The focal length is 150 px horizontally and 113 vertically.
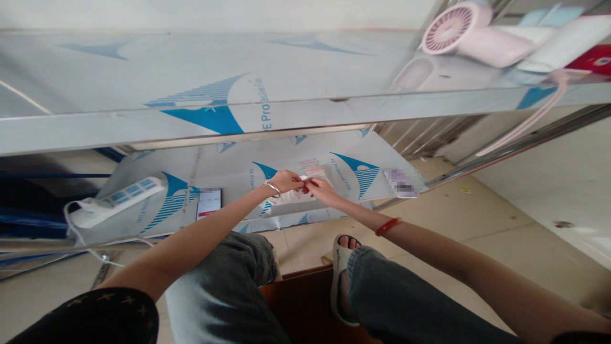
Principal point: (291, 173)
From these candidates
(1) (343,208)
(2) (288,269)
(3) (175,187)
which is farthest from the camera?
(2) (288,269)

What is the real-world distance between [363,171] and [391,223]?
390mm

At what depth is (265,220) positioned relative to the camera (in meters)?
0.883

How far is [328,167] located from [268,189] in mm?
379

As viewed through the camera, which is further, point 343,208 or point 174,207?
point 174,207

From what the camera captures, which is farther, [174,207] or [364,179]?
[364,179]

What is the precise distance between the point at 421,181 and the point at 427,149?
1105 millimetres

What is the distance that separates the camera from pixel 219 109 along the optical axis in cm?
11.5

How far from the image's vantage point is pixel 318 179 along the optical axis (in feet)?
1.303

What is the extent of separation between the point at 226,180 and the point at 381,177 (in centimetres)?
60.7

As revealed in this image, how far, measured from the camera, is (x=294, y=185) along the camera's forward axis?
0.355 meters

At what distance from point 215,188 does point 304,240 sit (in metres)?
0.654

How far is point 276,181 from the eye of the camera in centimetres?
34.8

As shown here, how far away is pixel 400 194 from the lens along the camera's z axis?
55.6cm

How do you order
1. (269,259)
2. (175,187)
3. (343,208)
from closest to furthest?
(343,208), (269,259), (175,187)

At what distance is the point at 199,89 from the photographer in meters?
0.131

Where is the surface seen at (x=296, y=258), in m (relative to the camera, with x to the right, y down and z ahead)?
(0.025, 0.610, 0.823)

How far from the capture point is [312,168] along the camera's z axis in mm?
605

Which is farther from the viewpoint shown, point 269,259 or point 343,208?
point 269,259

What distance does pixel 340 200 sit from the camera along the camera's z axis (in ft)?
1.093

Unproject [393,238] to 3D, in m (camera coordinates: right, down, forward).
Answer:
(0.177, 0.151, 0.266)

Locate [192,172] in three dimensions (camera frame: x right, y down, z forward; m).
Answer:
(-0.393, -0.001, 0.601)

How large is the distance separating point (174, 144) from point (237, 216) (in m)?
0.679
